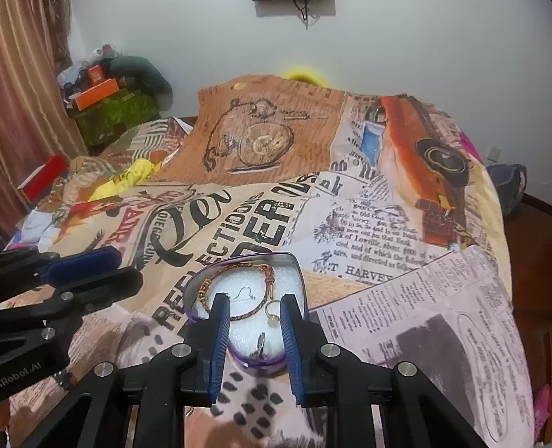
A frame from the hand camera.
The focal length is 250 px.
Need depth of the surface at (256, 428) from the camera.
The camera sees the surface at (256, 428) at a depth of 5.2 in.
What's the range from the camera to the surface at (178, 185)?
The surface at (178, 185) appears at a camera distance of 20.5 in.
Order the surface at (296, 173) and the surface at (267, 54) by distance to the camera: which is closest?
Comparing how far the surface at (296, 173) and the surface at (267, 54) are from the camera, the nearer is the surface at (296, 173).
depth from camera for the surface at (238, 48)
The z-distance from the camera to the surface at (238, 48) is 47.0 in.
